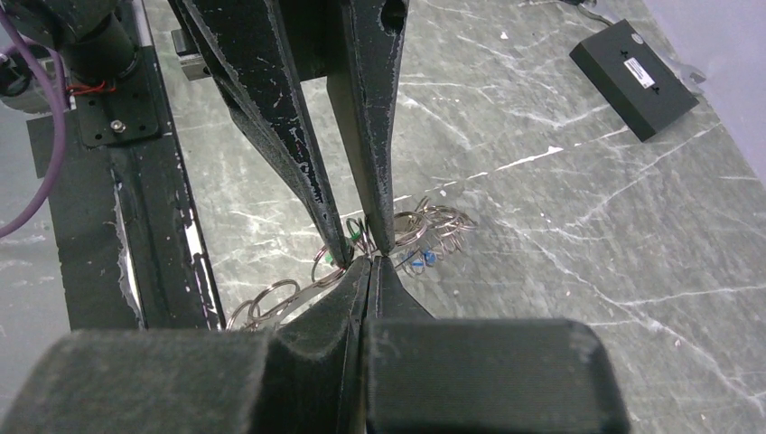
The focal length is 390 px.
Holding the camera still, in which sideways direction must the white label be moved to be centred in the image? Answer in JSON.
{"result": "left"}
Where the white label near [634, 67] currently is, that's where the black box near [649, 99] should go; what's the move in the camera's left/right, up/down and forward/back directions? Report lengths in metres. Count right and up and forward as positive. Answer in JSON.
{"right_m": -0.013, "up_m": 0.047, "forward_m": 0.013}
